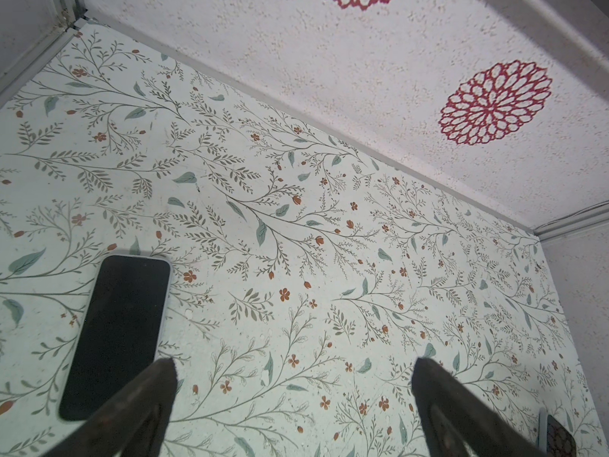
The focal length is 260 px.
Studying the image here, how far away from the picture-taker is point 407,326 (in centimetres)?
43.2

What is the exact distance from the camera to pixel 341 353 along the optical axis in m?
0.36

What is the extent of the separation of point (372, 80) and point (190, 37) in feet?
1.10

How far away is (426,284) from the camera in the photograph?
1.595 feet

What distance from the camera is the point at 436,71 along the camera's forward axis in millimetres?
458

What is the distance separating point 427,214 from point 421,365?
0.53 meters

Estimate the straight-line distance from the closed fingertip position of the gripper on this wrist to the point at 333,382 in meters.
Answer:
0.29

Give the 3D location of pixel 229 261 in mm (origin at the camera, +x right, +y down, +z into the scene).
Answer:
(-103, 42, 344)

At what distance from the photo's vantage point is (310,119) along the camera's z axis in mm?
523

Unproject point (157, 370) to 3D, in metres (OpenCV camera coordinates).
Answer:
(-0.049, 0.045, 0.084)

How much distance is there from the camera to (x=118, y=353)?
251mm

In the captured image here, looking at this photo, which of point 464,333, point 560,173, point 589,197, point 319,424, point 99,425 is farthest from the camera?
point 589,197

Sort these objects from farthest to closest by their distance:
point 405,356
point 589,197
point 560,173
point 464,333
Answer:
point 589,197
point 560,173
point 464,333
point 405,356

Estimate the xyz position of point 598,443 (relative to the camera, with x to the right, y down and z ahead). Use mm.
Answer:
(563, 385, 520)

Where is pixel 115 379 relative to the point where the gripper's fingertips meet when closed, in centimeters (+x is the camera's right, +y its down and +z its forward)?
(-18.0, 8.8, 14.8)

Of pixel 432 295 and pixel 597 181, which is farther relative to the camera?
pixel 597 181

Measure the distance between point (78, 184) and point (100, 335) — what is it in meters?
0.17

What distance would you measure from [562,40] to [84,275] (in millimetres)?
720

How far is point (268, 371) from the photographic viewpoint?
1.031 feet

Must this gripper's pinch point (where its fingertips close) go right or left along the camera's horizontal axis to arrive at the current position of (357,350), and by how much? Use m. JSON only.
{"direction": "right", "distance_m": 0.081}

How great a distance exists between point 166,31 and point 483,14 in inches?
20.05

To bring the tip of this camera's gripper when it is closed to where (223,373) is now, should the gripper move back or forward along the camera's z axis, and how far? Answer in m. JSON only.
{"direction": "forward", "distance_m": 0.198}

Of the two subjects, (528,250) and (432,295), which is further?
(528,250)

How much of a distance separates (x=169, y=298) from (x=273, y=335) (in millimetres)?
135

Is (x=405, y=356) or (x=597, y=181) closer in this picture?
(x=405, y=356)

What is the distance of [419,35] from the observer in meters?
0.41

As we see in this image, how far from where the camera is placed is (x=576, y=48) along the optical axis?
1.350 feet
